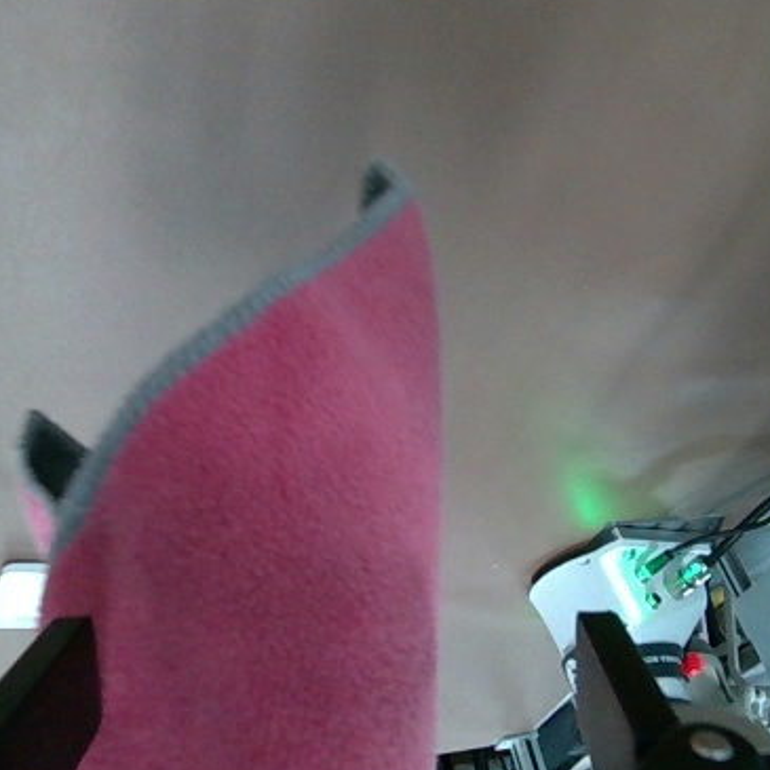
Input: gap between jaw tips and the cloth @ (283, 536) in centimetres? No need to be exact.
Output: Approx. 2 centimetres
